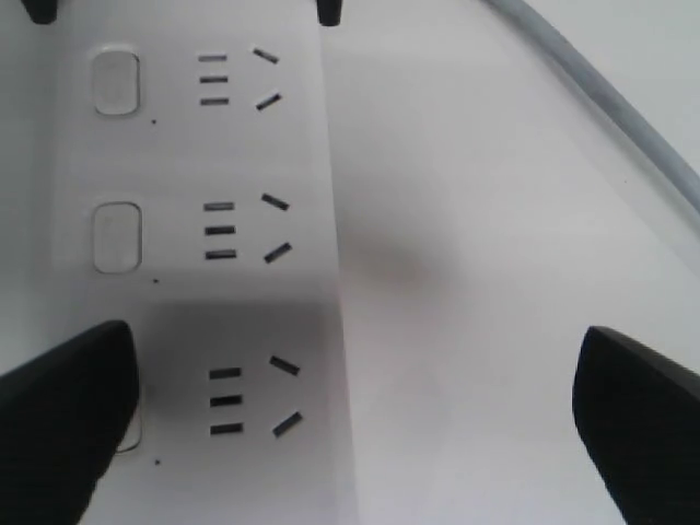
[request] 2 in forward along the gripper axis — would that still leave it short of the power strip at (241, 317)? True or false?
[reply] false
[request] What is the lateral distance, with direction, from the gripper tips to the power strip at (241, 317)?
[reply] Just about 1.1 in left.
